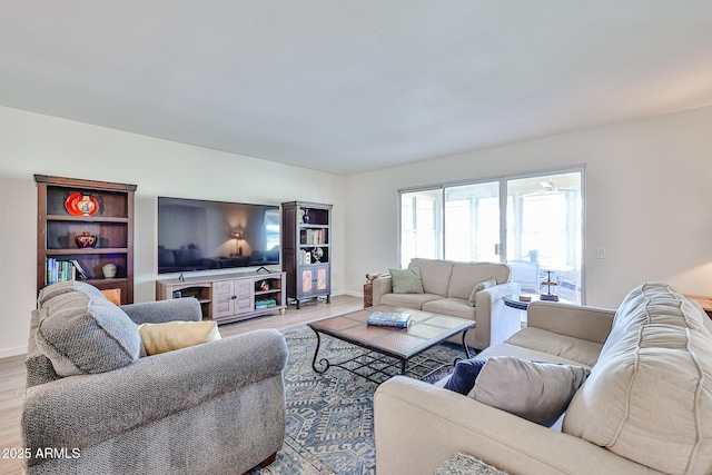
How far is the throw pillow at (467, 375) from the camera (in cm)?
117.9
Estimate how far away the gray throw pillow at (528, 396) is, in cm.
99.6
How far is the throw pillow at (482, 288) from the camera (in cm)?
335.5
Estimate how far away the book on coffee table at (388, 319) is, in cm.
250.4
